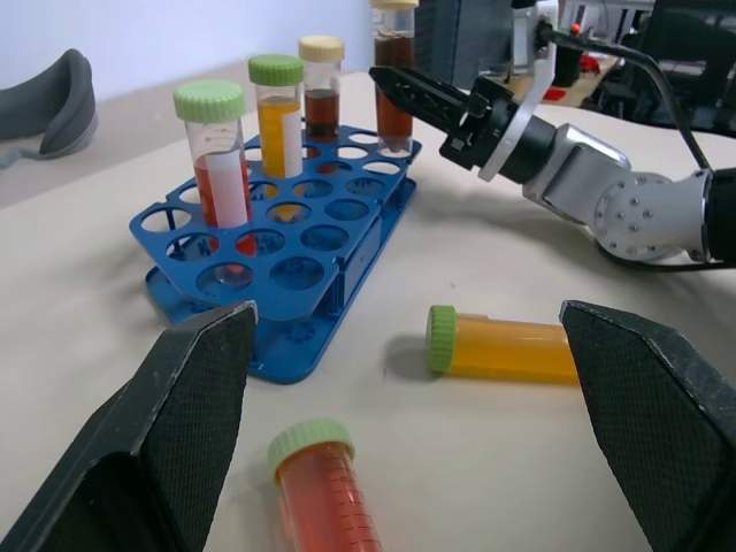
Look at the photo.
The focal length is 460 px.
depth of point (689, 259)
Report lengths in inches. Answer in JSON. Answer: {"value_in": 12.8}
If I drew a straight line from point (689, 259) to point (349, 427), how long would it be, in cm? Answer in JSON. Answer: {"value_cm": 27.9}
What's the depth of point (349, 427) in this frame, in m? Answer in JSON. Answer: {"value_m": 0.216}
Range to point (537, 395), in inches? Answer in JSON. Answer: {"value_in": 9.2}
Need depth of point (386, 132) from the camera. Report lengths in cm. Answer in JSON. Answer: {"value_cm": 35.1}
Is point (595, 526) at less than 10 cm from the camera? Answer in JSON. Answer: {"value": false}
